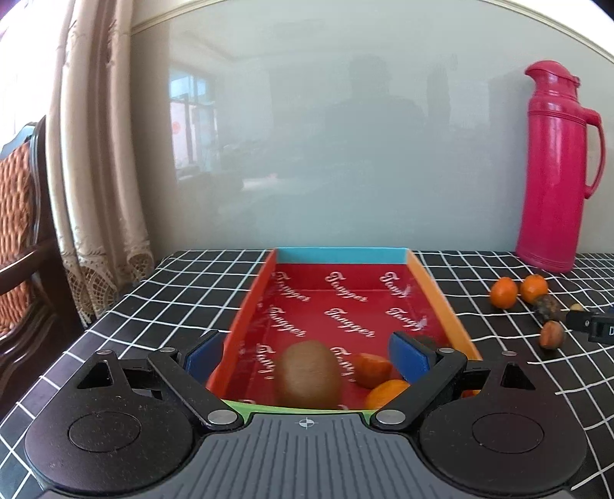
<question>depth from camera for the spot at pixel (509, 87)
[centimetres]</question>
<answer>Somewhere near 37 cm.</answer>
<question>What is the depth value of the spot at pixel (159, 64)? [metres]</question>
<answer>Somewhere near 0.44 m.</answer>
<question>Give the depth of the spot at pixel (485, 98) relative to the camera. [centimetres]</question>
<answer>The camera is 39 cm from the spot at pixel (485, 98).</answer>
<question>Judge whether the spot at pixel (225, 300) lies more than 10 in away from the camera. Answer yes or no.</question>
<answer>Yes.</answer>
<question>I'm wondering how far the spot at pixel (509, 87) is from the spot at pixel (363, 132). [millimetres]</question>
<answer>Straight line: 323 mm.</answer>
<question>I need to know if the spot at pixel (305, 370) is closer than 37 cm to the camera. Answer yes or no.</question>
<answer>Yes.</answer>
